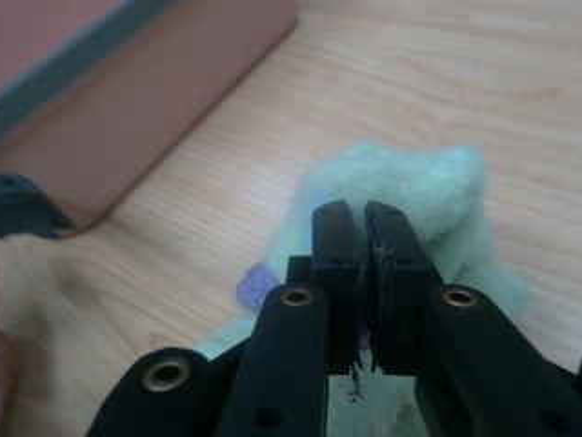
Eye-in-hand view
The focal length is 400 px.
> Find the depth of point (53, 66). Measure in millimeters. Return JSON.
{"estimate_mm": 183}
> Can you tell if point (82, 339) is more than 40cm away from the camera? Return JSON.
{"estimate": false}
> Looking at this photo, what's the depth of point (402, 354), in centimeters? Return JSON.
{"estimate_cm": 7.4}
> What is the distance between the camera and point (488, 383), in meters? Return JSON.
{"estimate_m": 0.050}
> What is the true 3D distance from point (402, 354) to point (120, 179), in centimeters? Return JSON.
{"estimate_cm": 21.1}
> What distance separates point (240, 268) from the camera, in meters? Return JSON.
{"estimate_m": 0.201}
